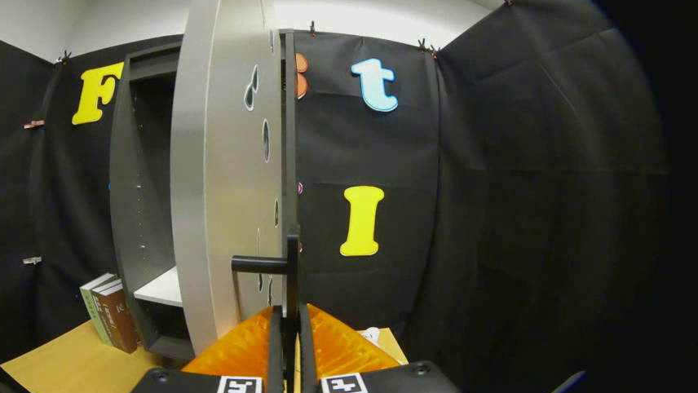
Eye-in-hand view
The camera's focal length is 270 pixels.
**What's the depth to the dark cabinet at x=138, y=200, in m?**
0.411 m.

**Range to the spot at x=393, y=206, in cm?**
98.4 cm.

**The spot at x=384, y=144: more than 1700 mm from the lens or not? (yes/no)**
No.

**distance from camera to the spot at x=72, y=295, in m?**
0.539 m.

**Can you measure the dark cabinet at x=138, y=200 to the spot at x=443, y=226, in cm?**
101.2 cm.

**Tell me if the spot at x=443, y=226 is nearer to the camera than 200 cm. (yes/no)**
Yes.

